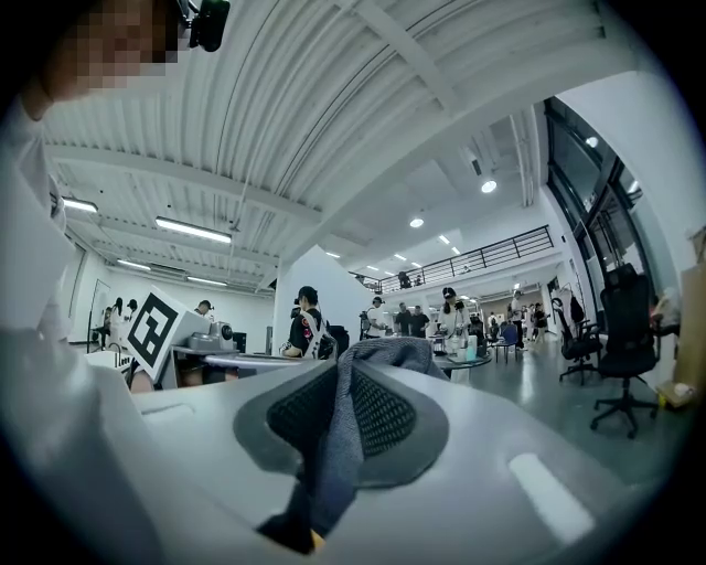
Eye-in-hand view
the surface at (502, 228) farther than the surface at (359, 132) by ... 3.8 m
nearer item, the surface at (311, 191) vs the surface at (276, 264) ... The surface at (311, 191)
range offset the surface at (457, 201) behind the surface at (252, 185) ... 3.9 m
